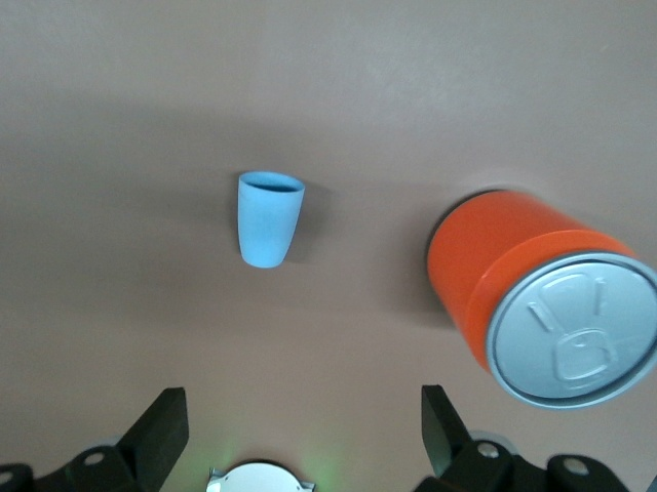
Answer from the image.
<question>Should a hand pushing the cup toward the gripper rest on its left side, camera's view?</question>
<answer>yes</answer>
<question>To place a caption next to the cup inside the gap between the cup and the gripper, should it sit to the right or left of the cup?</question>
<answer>right</answer>
